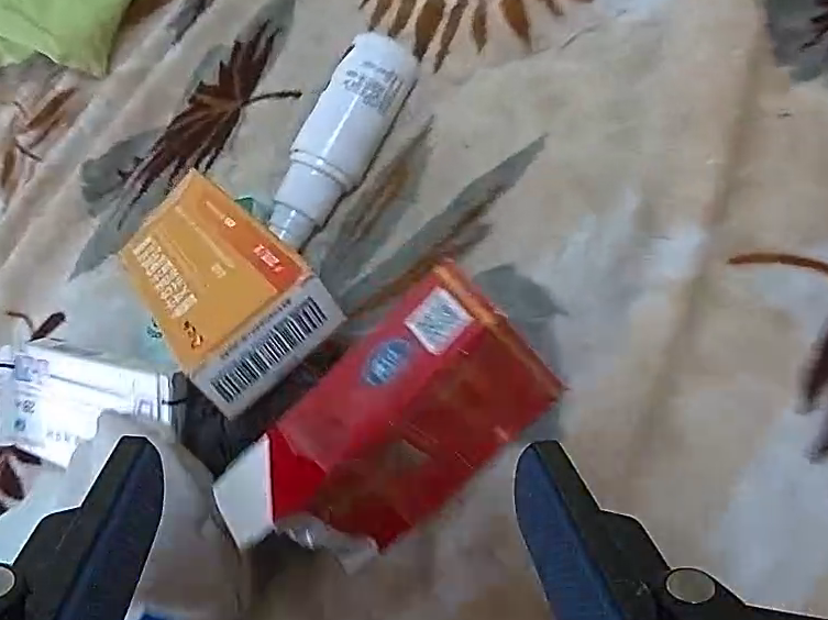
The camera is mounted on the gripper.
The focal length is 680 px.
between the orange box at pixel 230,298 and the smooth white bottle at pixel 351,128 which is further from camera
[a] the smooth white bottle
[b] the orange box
a

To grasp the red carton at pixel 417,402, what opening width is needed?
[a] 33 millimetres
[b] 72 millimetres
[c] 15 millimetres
b

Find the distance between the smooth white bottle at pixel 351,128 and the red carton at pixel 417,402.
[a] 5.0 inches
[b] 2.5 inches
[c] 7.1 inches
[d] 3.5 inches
a

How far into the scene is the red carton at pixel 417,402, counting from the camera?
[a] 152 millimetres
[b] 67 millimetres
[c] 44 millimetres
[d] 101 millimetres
a

